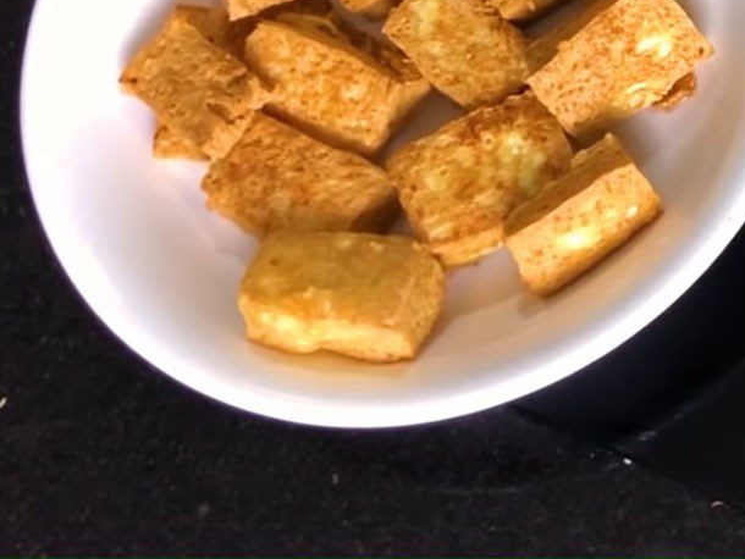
Measure the width of the fried tofu piece at [341, 294] from the image. [cm] Use a full sentence.
=> Measured across, the fried tofu piece at [341, 294] comes to 3.0 cm.
Work out how long the fried tofu piece at [341, 294] is. [cm] Use a full sentence.
=> In the real world, the longest dimension of the fried tofu piece at [341, 294] is about 4.9 cm.
How far back from the lens is the fried tofu piece at [341, 294] in cm? Use a full sentence.
=> The distance between the lens and the fried tofu piece at [341, 294] is 51.1 cm.
